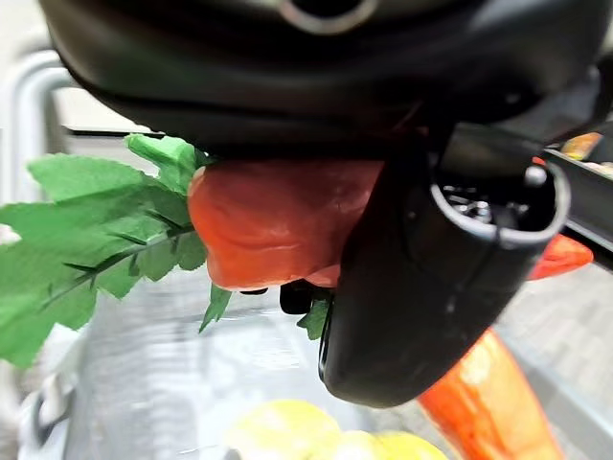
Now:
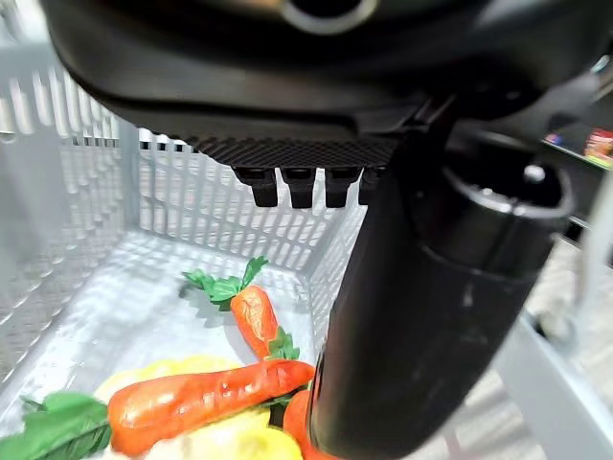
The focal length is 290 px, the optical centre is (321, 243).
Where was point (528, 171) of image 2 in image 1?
on the gripper
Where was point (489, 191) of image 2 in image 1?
on the gripper
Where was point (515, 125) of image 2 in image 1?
on the gripper
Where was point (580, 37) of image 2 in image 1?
on the gripper
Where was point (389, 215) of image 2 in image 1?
on the gripper
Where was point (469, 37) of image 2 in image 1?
on the gripper
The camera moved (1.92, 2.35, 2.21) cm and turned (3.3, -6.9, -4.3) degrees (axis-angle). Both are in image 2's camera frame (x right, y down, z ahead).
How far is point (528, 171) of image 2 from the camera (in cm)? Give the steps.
Match in image 1: it moves with the camera, so can't triangulate
Depth by eye ≈ 5.2 cm
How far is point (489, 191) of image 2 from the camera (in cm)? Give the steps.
Match in image 1: it moves with the camera, so can't triangulate
Depth by eye ≈ 5.0 cm
